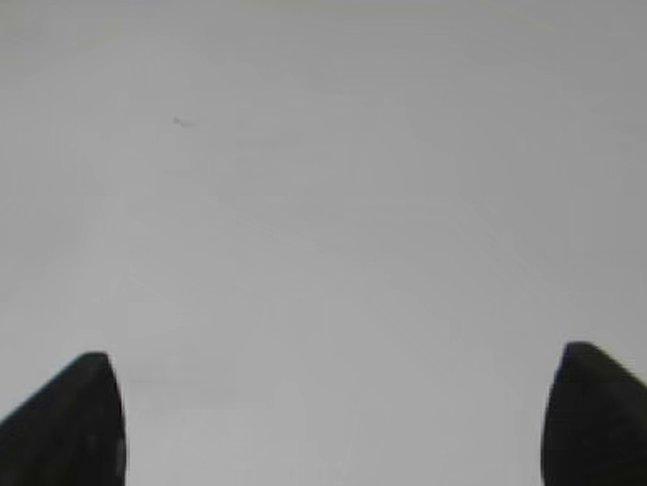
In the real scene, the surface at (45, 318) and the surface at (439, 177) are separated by twenty-one centimetres, point to point.
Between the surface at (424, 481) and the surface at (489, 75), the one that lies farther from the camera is the surface at (489, 75).
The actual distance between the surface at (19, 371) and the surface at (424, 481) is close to eighteen centimetres.
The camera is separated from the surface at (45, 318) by thirty-eight centimetres.
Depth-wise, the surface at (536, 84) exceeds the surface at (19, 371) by ten centimetres.
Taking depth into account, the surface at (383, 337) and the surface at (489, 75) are nineteen centimetres apart.
